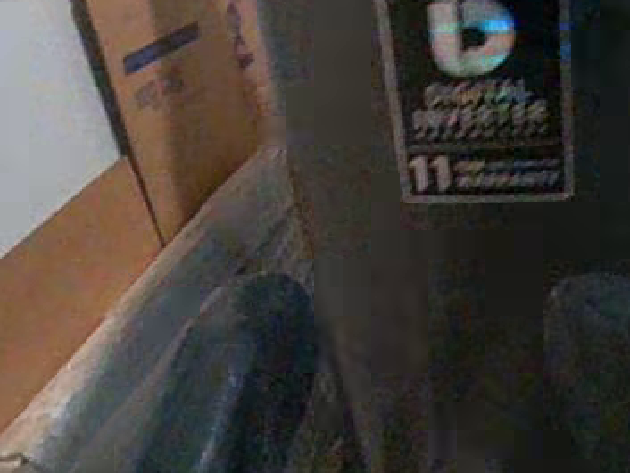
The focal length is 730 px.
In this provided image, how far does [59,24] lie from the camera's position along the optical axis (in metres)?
0.66

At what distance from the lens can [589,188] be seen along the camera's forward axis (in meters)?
0.21

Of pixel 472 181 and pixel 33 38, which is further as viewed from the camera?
pixel 33 38

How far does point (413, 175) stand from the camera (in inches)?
8.88

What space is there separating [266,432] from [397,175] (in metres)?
0.16

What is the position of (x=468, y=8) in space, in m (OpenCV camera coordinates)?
(0.042, -0.062, 0.194)

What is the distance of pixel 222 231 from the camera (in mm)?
772

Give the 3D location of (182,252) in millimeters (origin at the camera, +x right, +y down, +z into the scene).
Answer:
(-127, 16, 725)

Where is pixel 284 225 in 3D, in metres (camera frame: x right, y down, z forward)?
(-0.034, -0.013, 0.893)

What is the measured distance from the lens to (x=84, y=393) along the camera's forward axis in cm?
53.7

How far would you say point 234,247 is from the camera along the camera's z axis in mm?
773

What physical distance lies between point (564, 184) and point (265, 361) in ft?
0.52

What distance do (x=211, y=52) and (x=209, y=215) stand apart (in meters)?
0.23

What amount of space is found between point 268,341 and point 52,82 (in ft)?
2.02

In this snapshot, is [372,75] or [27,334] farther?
[27,334]

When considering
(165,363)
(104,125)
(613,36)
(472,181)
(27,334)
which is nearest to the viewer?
(165,363)

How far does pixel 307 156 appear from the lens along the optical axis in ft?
0.80

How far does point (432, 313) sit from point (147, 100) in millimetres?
574

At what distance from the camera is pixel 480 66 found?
0.20 metres

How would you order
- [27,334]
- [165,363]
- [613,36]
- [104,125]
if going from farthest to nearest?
[104,125] → [27,334] → [613,36] → [165,363]

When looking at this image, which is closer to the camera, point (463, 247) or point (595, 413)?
point (595, 413)

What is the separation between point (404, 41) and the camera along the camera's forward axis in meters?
0.20

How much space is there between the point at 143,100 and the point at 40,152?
0.549ft
